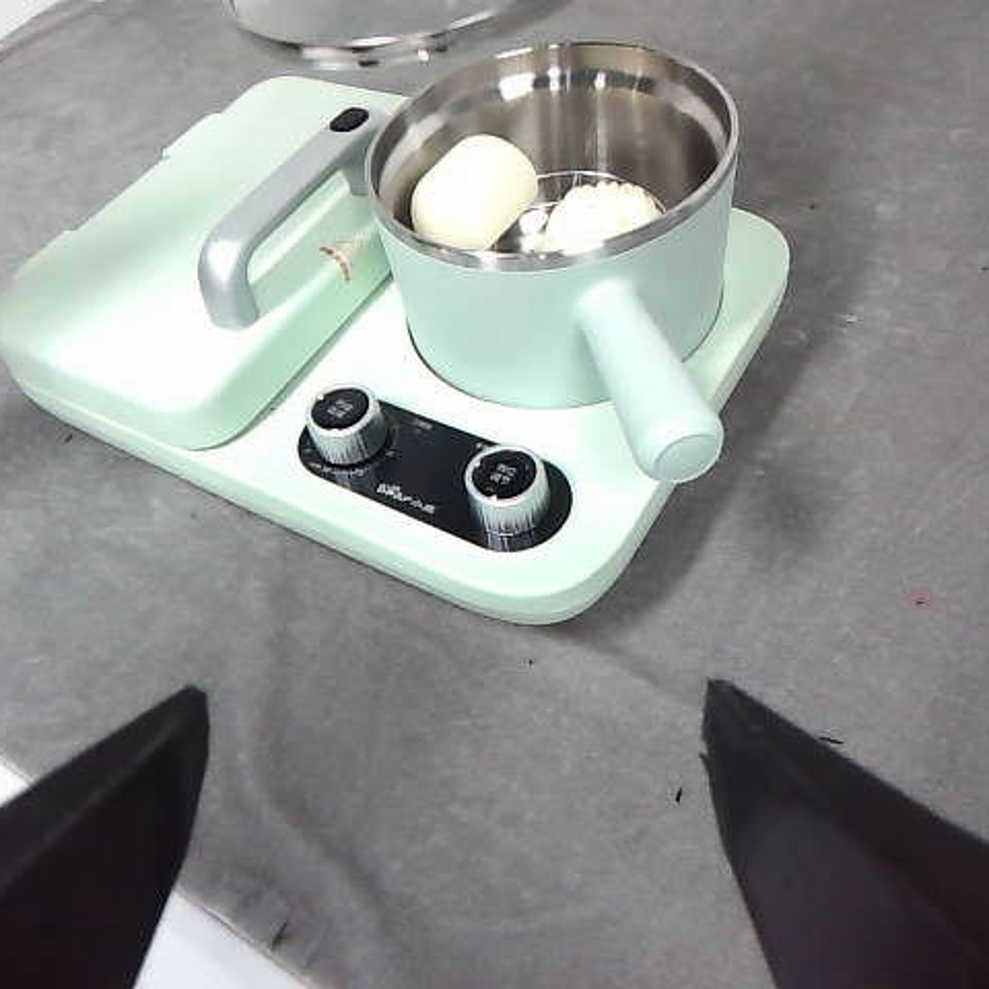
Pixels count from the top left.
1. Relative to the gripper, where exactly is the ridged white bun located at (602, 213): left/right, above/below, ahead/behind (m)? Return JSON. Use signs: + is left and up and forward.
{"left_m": -0.064, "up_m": 0.039, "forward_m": 0.308}
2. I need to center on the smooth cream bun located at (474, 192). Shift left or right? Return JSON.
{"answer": "right"}
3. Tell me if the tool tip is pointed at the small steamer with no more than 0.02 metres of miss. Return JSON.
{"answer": false}
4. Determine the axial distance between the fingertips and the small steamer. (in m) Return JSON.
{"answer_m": 0.266}
